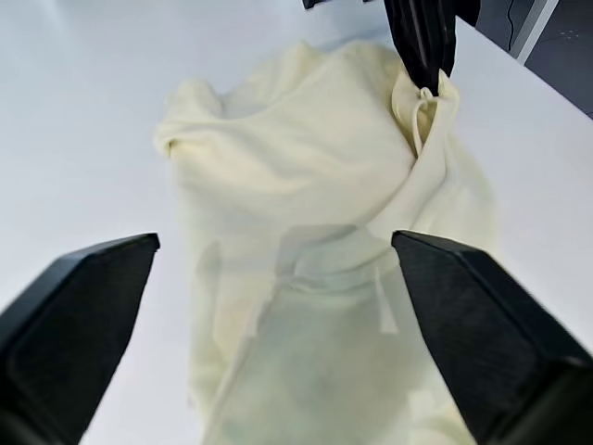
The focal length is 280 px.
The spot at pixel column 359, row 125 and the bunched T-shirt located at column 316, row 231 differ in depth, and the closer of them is the bunched T-shirt located at column 316, row 231.
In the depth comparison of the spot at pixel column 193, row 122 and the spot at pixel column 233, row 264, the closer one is the spot at pixel column 233, row 264.
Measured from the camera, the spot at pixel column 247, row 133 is twenty-one centimetres away.
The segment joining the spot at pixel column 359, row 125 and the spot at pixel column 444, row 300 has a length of fifteen centimetres.
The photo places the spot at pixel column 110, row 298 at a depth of seven centimetres.
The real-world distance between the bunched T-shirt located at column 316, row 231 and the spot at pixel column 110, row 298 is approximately eleven centimetres.
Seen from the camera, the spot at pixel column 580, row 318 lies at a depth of twelve centimetres.
